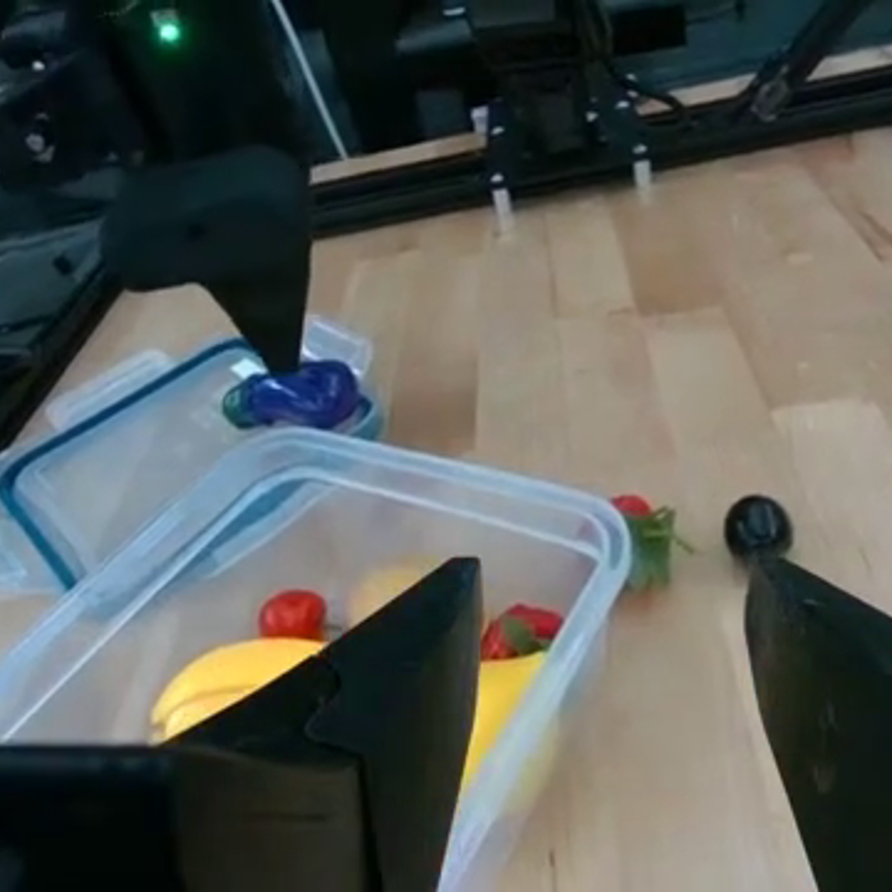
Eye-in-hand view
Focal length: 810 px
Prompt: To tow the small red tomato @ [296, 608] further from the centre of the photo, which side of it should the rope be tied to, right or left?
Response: left

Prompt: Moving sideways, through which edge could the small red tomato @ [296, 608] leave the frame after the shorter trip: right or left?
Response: left

